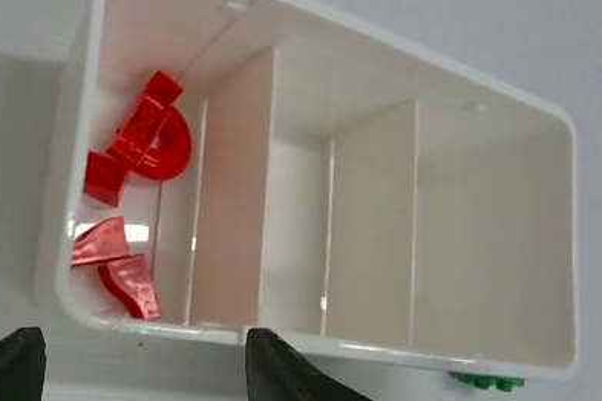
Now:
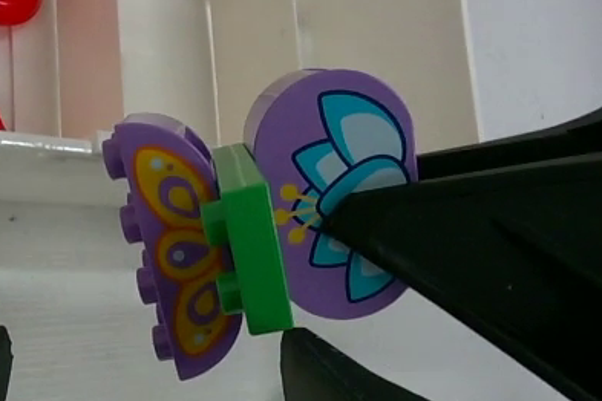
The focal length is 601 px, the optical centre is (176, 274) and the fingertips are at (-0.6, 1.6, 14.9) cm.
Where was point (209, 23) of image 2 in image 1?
[330, 174]
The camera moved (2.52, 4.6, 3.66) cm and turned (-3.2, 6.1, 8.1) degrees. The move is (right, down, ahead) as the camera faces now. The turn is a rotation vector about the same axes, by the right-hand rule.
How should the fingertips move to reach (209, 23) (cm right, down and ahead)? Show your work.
Same point in image 1: (330, 174)
Lens distortion: small
Without the rotation = (330, 174) rotated by (3.2, -6.1, -8.1) degrees = (247, 125)
Parallax in y = 125 - 23 = 102 px
Pixels from centre = 125 - 274 = -149 px
Depth = (focal length * move down - pixels from centre * move ahead) / parallax = (601 * 4.6 - (-149) * 3.66) / 102 = (2764.6 - (-545.34)) / 102 = 3309.94 / 102 = 32.5 cm
Right of the camera = (x - centre x) * depth / focal length = (209 - 176) * 32.5 / 601 = 1.8 cm
Down from the camera = (y - centre y) * depth / focal length = (23 - 274) * 32.5 / 601 = -13.6 cm
From the fingertips = (right, down, depth) - fingertips = (1.8, -13.6, 32.5) - (-0.6, 1.6, 14.9) = (2.4, -15.2, 17.6) cm
Would closing now pinch that exact spot? no
